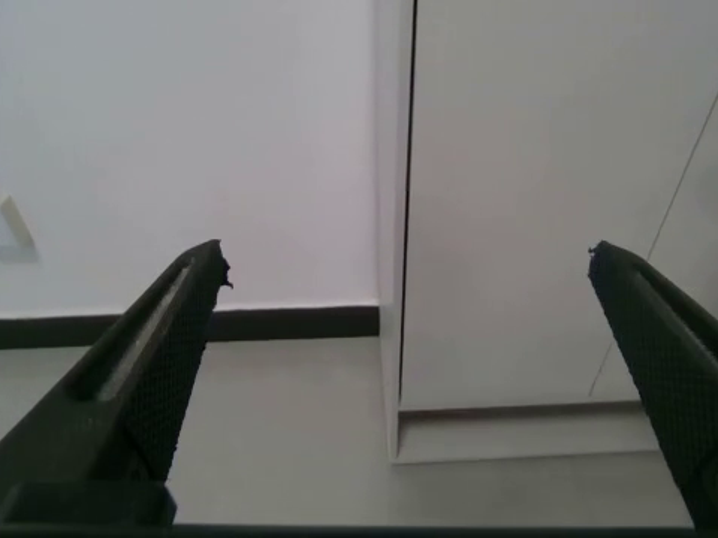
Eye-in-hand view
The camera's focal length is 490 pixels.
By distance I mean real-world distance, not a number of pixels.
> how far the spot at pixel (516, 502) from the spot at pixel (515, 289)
about 347 millimetres
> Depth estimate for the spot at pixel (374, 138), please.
about 652 millimetres
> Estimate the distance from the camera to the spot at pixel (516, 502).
about 649 millimetres
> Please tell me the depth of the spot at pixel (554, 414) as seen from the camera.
about 725 millimetres
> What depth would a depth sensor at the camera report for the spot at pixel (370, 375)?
about 799 millimetres
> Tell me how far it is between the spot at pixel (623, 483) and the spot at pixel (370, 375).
about 403 millimetres
